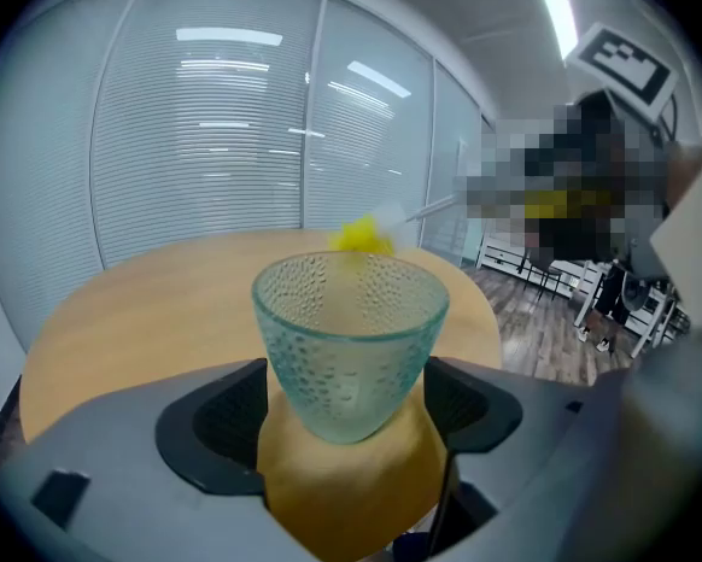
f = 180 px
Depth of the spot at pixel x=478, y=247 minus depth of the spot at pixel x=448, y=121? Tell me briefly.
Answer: Something like 1.422 m.
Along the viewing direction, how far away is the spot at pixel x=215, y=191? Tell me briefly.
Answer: Maybe 0.626 m.
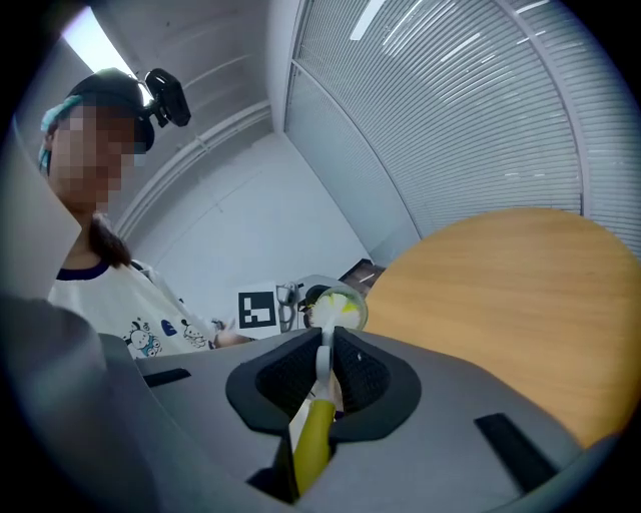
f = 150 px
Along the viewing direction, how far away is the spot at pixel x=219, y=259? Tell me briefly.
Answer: Maybe 1.828 m.
